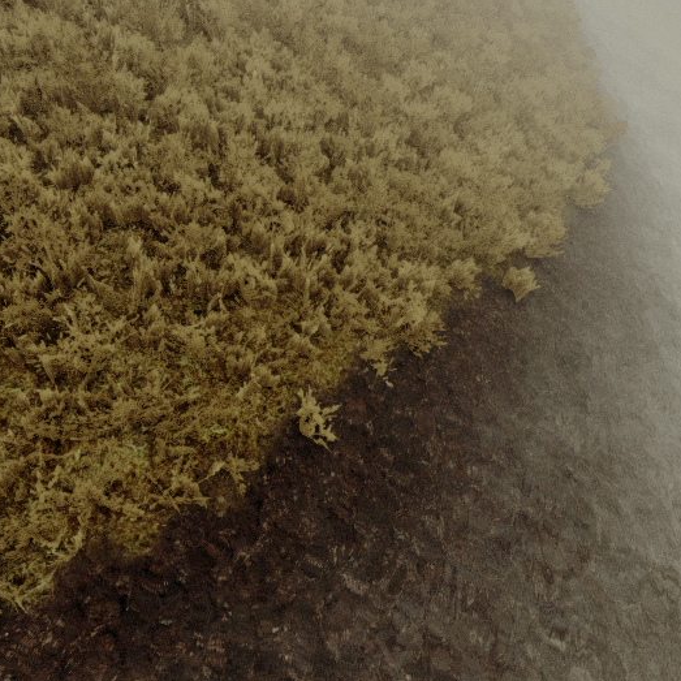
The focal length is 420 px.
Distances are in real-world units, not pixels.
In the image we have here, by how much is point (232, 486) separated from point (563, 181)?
8161 millimetres

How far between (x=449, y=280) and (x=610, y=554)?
3787 mm

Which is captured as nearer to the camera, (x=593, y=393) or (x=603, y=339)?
(x=593, y=393)

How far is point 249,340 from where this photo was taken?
4359 millimetres

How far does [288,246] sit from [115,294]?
6.73ft

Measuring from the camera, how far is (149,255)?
4.47m

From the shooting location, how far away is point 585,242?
807cm

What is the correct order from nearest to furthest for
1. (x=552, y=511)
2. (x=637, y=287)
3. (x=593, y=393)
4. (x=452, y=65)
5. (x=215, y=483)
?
(x=215, y=483) → (x=552, y=511) → (x=593, y=393) → (x=637, y=287) → (x=452, y=65)

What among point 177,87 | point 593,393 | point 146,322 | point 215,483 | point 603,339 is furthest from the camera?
point 603,339

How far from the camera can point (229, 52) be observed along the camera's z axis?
6.21 m

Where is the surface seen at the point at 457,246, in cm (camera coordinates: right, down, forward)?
(170, -136, 598)

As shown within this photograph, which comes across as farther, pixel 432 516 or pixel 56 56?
pixel 56 56

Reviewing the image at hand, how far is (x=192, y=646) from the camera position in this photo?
121 inches

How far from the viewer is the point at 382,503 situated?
4085 millimetres

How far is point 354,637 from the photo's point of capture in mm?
3479

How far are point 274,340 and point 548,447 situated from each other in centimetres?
365

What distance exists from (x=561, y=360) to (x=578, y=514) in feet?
7.17

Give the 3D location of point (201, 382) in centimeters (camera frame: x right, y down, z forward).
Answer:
(-133, 39, 401)

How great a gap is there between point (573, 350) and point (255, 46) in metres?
7.05

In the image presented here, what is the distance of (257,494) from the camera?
3.72 metres

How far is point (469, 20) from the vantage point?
1114 centimetres

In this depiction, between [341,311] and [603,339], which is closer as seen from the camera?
[341,311]

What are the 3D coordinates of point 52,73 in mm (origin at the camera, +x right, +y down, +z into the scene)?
(-3203, -2977, 4616)
